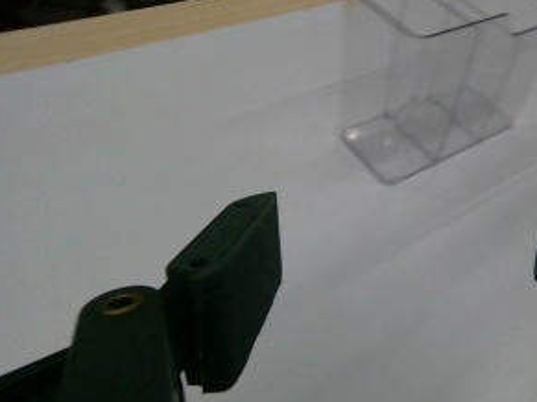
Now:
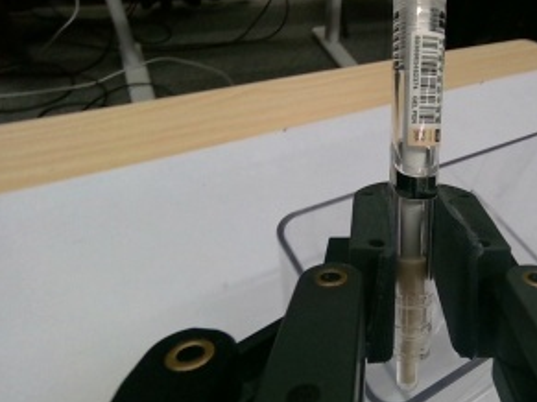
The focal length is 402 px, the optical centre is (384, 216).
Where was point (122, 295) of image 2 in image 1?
[218, 105]
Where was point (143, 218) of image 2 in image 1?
[217, 64]
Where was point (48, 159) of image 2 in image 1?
[127, 40]
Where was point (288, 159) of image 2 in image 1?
[313, 27]
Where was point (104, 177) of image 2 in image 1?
[180, 42]
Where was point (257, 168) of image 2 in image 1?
[291, 33]
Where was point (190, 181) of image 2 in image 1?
[244, 42]
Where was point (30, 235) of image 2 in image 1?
[142, 75]
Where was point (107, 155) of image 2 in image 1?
[170, 37]
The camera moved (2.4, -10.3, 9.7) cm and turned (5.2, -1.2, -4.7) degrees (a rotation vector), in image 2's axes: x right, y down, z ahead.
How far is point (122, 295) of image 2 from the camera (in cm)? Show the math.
In image 1: (218, 105)
Lens distortion: small
Corrected for the turn = (218, 105) rotated by (-5.2, 1.2, 4.7) degrees = (239, 132)
Shift in y = 132 − 295 = -163 px
Pixels from centre = 132 − 216 = -84 px
Depth = (focal length × move down − pixels from centre × move ahead) / shift = (402 × (-10.3) − (-84) × 9.7) / (-163) = (-4140.6 − (-814.8)) / (-163) = -3325.8 / (-163) = 20.4 cm
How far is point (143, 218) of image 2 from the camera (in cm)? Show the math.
In image 1: (217, 64)
Lens distortion: small
Corrected for the turn = (217, 64) rotated by (-5.2, 1.2, 4.7) degrees = (243, 93)
Shift in y = 93 − 218 = -125 px
Pixels from centre = 93 − 216 = -123 px
Depth = (focal length × move down − pixels from centre × move ahead) / shift = (402 × (-10.3) − (-123) × 9.7) / (-125) = (-4140.6 − (-1193.1)) / (-125) = -2947.5 / (-125) = 23.6 cm
